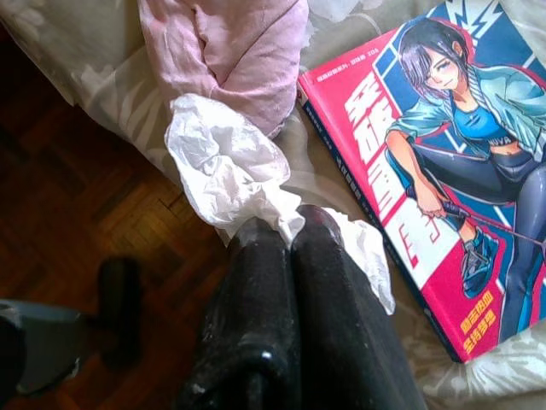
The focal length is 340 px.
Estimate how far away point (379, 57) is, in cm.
20.9
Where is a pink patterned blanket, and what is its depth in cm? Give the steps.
Position in the image: (235, 50)
Opposite edges: (153, 69), (299, 69)
Apparent size = 299 - 153 = 146 px
Physical size ≈ 8.9 cm
Depth = focal length · physical size / apparent size = 340 · 8.9 / 146 = 20.7 cm
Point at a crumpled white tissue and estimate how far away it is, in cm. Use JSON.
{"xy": [223, 166], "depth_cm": 10.1}
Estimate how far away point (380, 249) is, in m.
0.122
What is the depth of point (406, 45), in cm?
21.0
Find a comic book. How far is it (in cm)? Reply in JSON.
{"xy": [426, 161], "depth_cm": 20.6}
